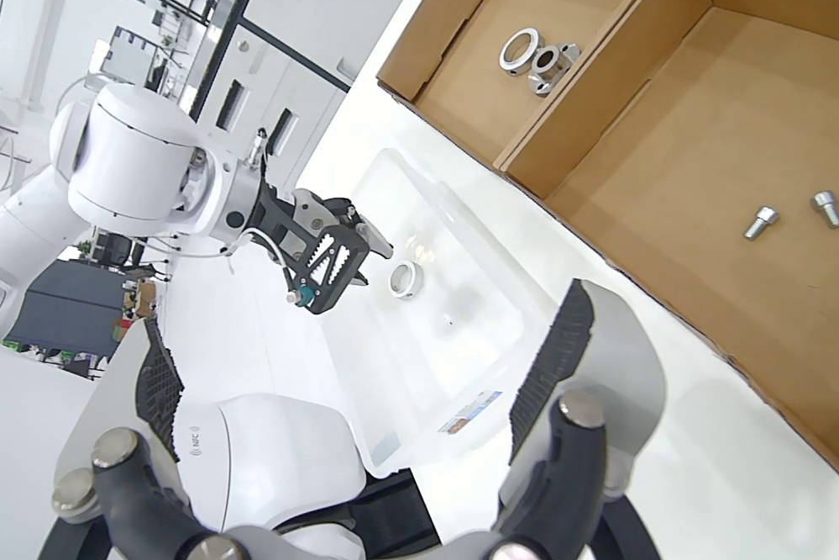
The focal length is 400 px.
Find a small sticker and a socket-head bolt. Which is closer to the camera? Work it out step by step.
Small sticker: at (473, 410), depth ≈ 33.2 cm
Socket-head bolt: at (761, 223), depth ≈ 23.9 cm
Compare the depths: 23.9 < 33.2
Closer to the camera: socket-head bolt
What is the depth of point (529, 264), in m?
0.384
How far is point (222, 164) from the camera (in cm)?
32.9
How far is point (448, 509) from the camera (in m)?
0.383
